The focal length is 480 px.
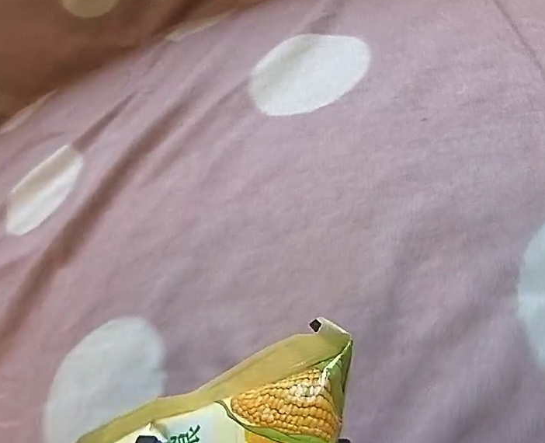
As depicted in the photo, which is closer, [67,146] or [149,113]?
[149,113]

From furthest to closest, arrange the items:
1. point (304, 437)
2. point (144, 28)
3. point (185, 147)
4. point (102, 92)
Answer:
point (144, 28) > point (102, 92) > point (185, 147) > point (304, 437)

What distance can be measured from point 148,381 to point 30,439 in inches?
2.83

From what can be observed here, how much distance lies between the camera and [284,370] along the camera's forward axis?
108 mm

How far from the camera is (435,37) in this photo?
0.773 feet

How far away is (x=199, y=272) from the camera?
0.657 ft

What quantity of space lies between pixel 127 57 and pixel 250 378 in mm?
359

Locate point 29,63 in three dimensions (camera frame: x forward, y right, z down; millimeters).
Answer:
(453, -253, -184)

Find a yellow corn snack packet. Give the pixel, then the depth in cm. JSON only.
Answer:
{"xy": [283, 410], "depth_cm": 9.8}

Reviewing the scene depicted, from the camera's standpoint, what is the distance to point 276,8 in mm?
325

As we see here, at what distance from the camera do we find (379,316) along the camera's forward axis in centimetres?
15.6

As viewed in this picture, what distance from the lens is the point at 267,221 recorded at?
0.662ft

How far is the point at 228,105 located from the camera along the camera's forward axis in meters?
0.26

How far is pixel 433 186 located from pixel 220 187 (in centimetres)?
9.9

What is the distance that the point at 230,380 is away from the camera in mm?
112

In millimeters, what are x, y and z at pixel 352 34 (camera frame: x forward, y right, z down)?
(264, 47, -111)

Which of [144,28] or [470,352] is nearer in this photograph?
[470,352]

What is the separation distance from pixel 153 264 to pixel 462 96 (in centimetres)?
16.1
